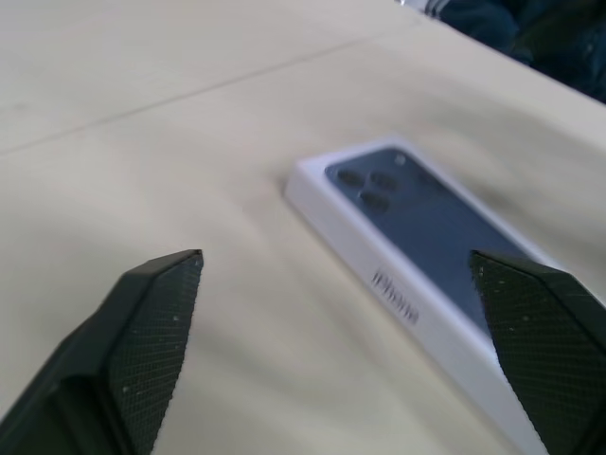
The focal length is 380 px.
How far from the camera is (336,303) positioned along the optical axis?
18.6cm

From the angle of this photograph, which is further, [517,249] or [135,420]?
[517,249]

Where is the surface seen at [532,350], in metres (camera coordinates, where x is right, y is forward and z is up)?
(0.046, 0.074, -0.024)

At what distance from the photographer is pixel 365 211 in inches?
7.79

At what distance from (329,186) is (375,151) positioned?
0.052 metres

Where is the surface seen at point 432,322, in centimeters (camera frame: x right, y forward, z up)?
(6.0, 17.3, -4.3)

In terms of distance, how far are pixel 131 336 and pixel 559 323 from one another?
74mm

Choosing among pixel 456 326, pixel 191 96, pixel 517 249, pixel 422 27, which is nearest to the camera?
pixel 456 326

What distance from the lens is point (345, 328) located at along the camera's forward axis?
0.586 feet

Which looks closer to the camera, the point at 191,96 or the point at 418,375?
the point at 418,375

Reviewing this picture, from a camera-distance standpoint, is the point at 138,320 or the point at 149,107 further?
the point at 149,107

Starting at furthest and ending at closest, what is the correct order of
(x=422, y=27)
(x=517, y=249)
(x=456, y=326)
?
1. (x=422, y=27)
2. (x=517, y=249)
3. (x=456, y=326)

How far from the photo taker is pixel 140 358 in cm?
6.4

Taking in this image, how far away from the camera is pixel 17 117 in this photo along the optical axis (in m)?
0.216

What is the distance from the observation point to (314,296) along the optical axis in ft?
0.611

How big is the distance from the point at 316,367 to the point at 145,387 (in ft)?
0.347

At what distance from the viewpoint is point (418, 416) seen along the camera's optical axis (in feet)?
0.523

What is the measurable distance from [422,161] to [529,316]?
0.183m

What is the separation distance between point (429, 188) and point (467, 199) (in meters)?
0.026

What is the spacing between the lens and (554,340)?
0.221ft

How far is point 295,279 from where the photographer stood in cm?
19.0

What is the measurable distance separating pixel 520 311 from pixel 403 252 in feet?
0.350

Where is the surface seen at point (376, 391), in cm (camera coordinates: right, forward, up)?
(3.2, 16.3, -7.0)
